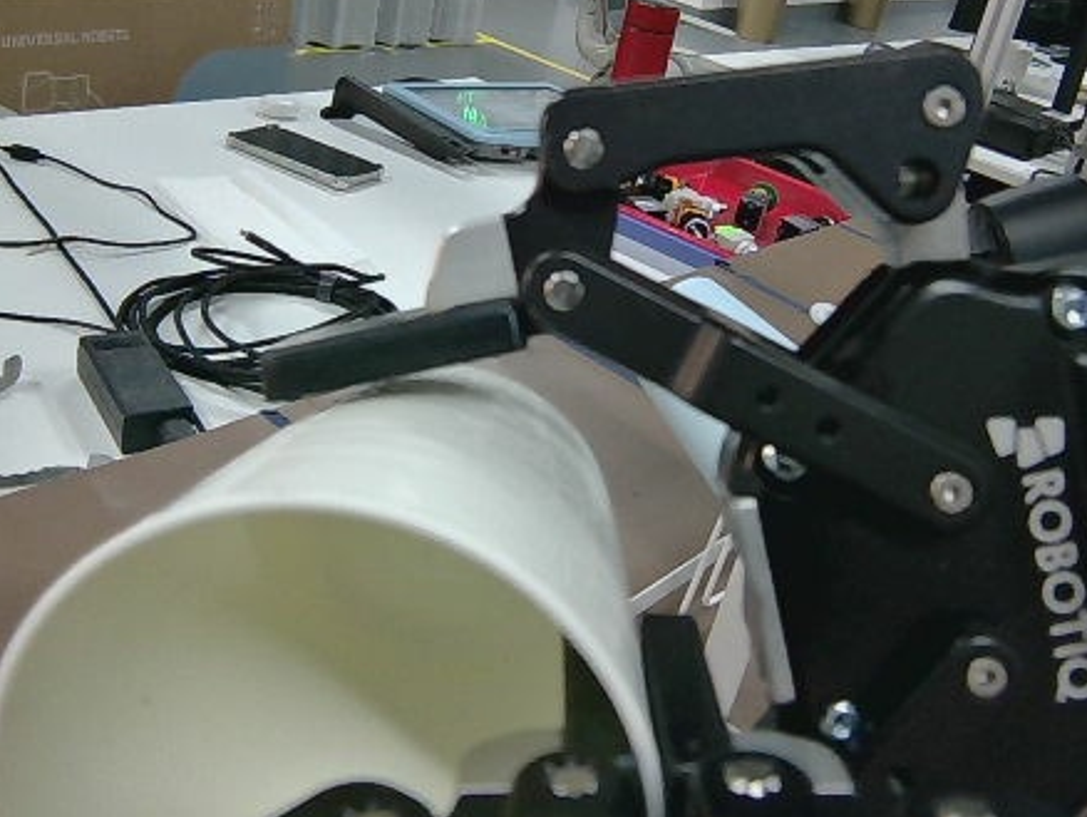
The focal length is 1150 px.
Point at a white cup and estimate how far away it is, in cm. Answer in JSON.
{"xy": [346, 612], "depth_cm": 19.7}
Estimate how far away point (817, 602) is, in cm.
16.0
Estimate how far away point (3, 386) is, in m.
0.763
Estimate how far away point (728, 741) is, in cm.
12.3
